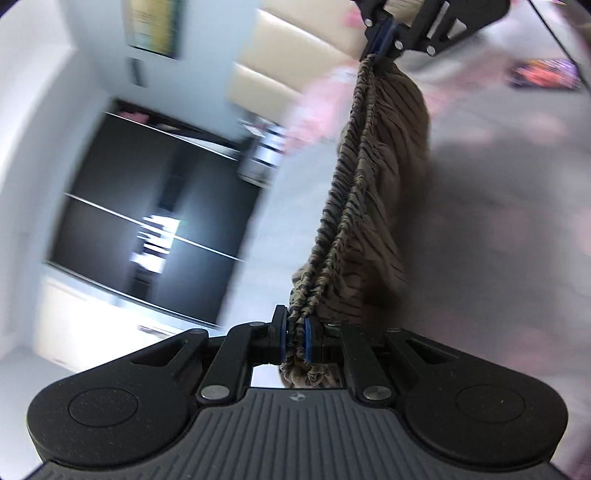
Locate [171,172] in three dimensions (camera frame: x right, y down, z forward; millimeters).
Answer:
(-1185, -686, 2335)

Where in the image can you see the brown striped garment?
[373,206]

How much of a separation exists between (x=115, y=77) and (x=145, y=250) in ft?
5.434

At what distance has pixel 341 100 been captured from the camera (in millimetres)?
1020

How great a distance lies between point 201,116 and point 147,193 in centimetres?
86.6

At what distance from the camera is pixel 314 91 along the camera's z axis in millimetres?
1200

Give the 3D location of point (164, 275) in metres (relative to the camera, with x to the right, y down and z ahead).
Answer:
(-1.231, 0.275, 2.338)

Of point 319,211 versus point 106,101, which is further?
point 106,101

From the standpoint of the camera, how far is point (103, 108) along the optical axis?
200.9 cm

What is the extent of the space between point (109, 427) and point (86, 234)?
109.60 inches

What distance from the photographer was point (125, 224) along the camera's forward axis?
7.172ft

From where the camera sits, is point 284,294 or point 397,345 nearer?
point 397,345

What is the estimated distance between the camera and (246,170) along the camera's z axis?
2189 millimetres

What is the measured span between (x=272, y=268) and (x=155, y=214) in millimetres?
1772

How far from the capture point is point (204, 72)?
1.539m

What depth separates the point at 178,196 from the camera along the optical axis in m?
2.369

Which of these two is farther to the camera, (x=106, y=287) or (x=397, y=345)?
(x=106, y=287)

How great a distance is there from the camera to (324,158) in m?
0.974
